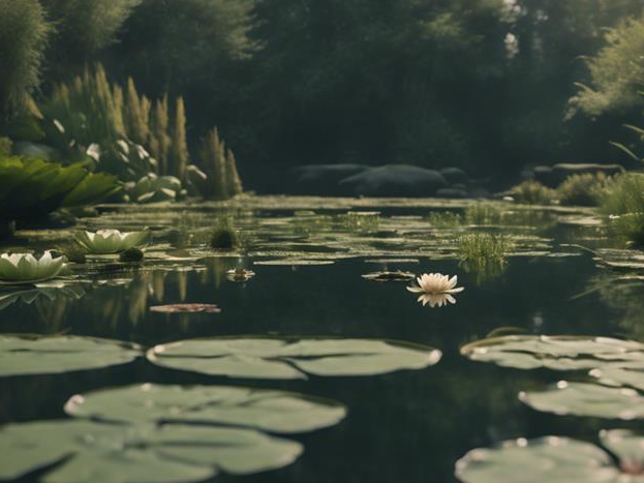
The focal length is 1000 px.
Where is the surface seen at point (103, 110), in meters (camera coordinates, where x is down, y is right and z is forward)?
(-2.35, -3.89, 18.07)

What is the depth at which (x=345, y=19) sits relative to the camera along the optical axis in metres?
34.7

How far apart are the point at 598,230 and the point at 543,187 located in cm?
1012

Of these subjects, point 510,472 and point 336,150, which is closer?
point 510,472

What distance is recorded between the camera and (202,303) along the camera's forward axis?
4982 millimetres

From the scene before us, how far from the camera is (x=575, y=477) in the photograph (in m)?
2.02

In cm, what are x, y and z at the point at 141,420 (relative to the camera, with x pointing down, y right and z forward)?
(44, -44, 245)

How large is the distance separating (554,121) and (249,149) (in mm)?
10193

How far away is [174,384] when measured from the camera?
2.97 meters

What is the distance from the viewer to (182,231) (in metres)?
10.4

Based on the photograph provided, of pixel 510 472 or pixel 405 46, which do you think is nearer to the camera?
pixel 510 472

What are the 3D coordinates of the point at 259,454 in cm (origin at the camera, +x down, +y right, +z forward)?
(46, -14, 218)

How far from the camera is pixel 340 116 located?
3427 cm

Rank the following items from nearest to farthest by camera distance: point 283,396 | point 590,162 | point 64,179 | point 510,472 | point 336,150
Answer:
point 510,472
point 283,396
point 64,179
point 590,162
point 336,150

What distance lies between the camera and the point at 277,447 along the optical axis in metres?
2.24

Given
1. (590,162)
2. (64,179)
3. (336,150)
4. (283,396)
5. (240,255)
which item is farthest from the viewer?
(336,150)

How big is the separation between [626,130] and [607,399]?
1006 inches

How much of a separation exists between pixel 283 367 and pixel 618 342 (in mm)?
1285

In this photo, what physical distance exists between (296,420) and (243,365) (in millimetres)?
720

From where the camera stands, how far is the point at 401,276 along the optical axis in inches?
237

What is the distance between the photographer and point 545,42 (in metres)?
39.4

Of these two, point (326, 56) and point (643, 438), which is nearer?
point (643, 438)

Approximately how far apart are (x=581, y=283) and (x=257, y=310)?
2178mm
